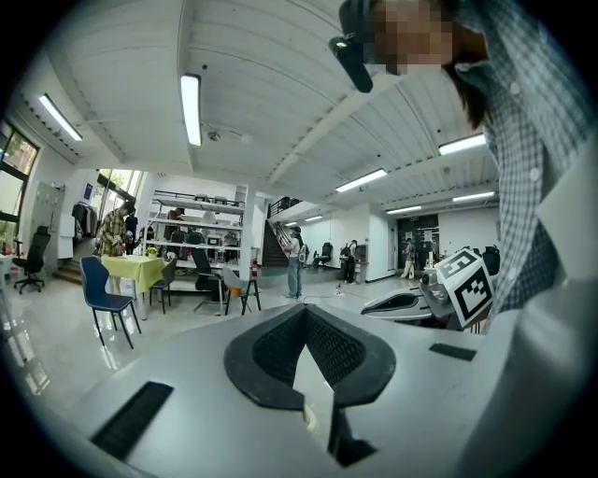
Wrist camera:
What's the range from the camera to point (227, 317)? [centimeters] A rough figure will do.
Around 170 centimeters.

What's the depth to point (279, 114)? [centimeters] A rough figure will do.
It's about 155 centimeters away.

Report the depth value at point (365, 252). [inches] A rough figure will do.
Maybe 173 inches.

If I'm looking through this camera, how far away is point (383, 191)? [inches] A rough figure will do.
It's roughly 147 inches from the lens.

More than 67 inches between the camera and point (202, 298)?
yes

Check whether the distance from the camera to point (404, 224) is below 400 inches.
yes

